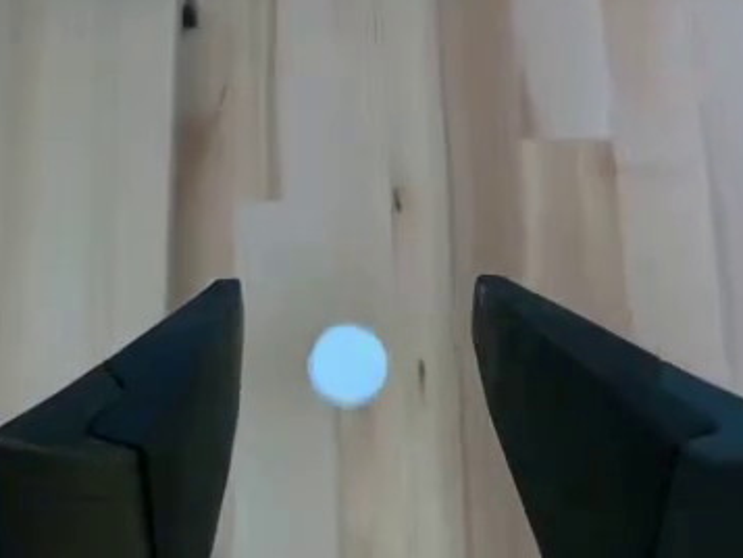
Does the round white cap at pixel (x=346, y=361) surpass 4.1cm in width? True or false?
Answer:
false
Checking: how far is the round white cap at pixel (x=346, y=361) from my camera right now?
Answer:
around 23.1cm
